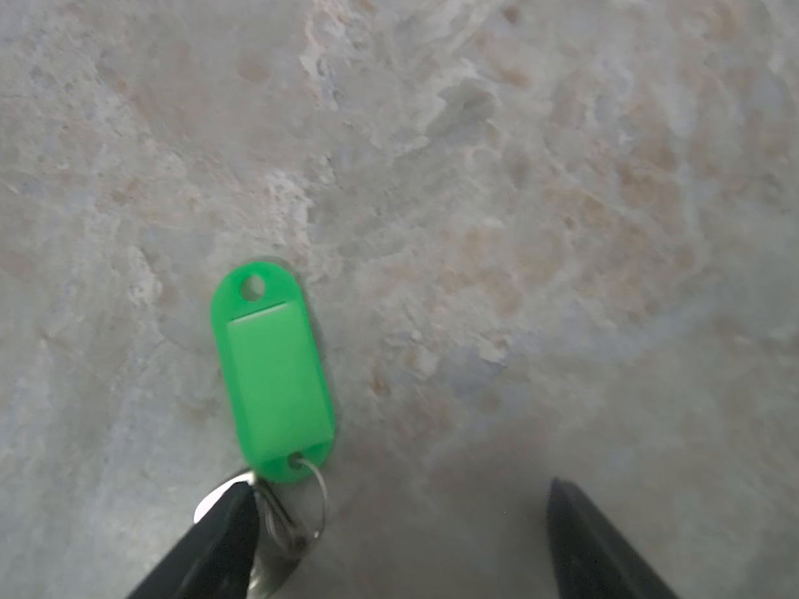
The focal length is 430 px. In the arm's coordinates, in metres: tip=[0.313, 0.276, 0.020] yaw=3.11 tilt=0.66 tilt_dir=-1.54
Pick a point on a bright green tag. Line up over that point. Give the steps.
Bright green tag: pixel (275, 375)
Going straight down, the gripper lands at: (398, 497)
Error right in the image: about -0.029 m
Error up in the image: about 0.026 m
Image right, in the arm's axes = (cos(yaw), sin(yaw)) = (cos(3.11), sin(3.11)) = (-1.000, 0.032)
Image up, in the arm's axes = (-sin(yaw), cos(yaw)) = (-0.032, -1.000)
Move = error right * image right + error up * image up = -0.029 * (-1.000, 0.032) + 0.026 * (-0.032, -1.000) = (0.028, -0.027) m
New position = tip + move = (0.313, 0.276) + (0.028, -0.027) = (0.341, 0.249) m
Distance to move = sqrt(0.028^2 + (-0.027)^2) = 0.039 m
Lined up before the move (within 0.02 m)? 0.039 >= 0.02, so no
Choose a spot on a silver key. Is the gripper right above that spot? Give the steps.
Silver key: pixel (279, 578)
Going straight down, the gripper lands at: (398, 497)
Error right in the image: about -0.027 m
Error up in the image: about -0.017 m
Image right, in the arm's axes = (cos(yaw), sin(yaw)) = (cos(3.11), sin(3.11)) = (-1.000, 0.032)
Image up, in the arm's axes = (-sin(yaw), cos(yaw)) = (-0.032, -1.000)
Move = error right * image right + error up * image up = -0.027 * (-1.000, 0.032) + (-0.017) * (-0.032, -1.000) = (0.028, 0.016) m
New position = tip + move = (0.313, 0.276) + (0.028, 0.016) = (0.341, 0.292) m
Distance to move = sqrt(0.028^2 + 0.016^2) = 0.032 m
Lined up (within 0.02 m)? 0.032 >= 0.02, so no
